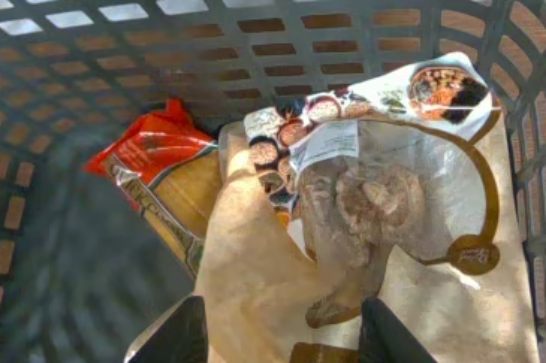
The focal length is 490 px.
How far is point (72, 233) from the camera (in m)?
0.388
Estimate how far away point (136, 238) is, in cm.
37.5
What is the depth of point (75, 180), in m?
0.401
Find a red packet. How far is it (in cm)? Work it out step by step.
Location: (142, 153)
Edges: (144, 215), (215, 145)
Apparent span = sqrt((215 - 144)**2 + (215 - 145)**2) = 100 px
True span ~ 7.3 cm
Depth = focal length * true span / apparent span = 490 * 7.3 / 100 = 35.8 cm
